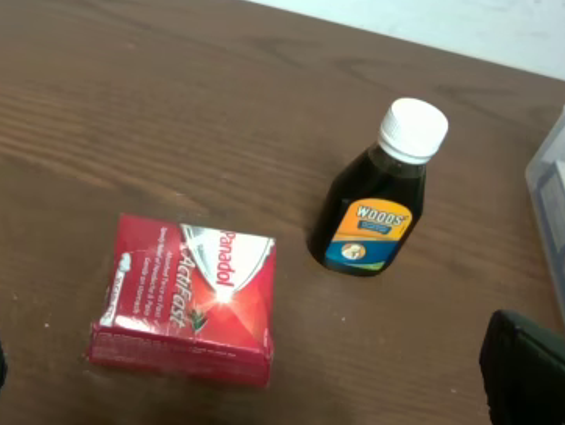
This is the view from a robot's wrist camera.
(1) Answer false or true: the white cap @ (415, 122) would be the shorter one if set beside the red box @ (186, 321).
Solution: True
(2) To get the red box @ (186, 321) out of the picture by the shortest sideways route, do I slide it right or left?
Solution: Left
